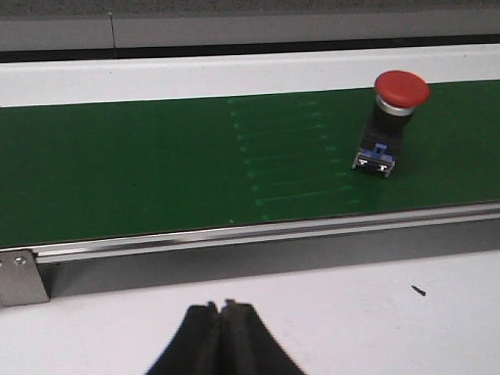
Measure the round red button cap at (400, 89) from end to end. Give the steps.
Real size ≈ 3.8 cm
Endpoints: (376, 89), (429, 89)
Apparent size = 429 − 376 = 53 px
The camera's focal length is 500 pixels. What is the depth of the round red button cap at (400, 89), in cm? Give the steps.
Distance = focal length × real size ÷ apparent size = 500 × 3.8 ÷ 53 = 35.8 cm
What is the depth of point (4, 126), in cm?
41.3
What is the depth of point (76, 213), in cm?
36.0
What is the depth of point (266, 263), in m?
0.428
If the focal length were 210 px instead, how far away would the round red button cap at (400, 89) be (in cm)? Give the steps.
Distance = focal length × real size ÷ apparent size = 210 × 3.8 ÷ 53 = 15.1 cm
